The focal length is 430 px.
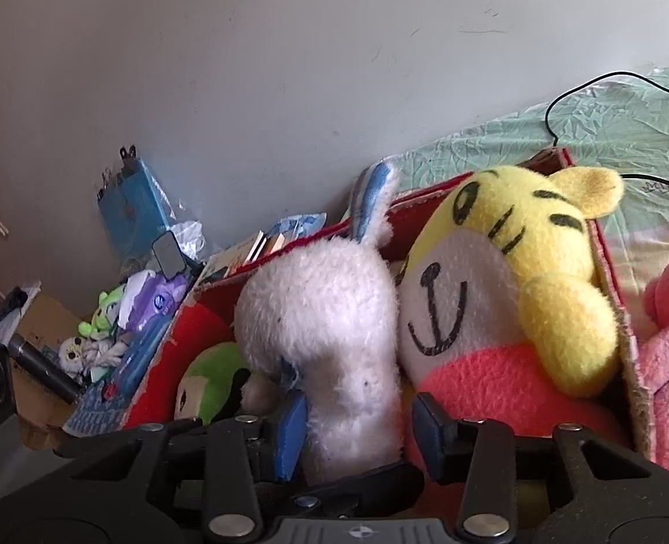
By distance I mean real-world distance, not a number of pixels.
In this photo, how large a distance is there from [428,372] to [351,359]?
0.099 ft

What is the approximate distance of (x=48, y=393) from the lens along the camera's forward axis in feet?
3.10

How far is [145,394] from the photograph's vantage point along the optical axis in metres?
0.28

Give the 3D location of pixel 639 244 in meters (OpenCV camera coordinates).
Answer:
(0.228, -0.024, 0.269)

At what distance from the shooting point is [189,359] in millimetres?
316

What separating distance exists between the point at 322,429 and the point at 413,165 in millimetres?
502

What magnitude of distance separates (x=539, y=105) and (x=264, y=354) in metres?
0.53

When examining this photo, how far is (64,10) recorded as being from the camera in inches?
24.35

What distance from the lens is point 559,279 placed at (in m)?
0.12

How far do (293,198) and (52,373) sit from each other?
2.222 ft

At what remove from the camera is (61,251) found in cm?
126.3

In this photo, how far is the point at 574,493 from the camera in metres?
0.06

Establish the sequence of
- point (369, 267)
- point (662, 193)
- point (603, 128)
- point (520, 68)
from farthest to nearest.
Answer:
point (520, 68) → point (603, 128) → point (662, 193) → point (369, 267)

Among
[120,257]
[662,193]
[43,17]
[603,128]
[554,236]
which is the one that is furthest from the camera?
[120,257]

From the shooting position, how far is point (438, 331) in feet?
0.52

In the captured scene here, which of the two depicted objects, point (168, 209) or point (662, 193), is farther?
point (168, 209)

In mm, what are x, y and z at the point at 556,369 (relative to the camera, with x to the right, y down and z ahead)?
(67, 29, 118)

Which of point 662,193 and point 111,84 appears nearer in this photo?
point 662,193

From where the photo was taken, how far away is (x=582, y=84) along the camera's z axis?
47.5cm

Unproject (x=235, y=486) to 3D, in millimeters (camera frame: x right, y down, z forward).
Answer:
(-17, 35, 65)

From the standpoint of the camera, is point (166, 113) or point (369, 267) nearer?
point (369, 267)

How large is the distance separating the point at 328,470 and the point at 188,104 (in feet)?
2.39

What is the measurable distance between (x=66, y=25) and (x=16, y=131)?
0.45 m
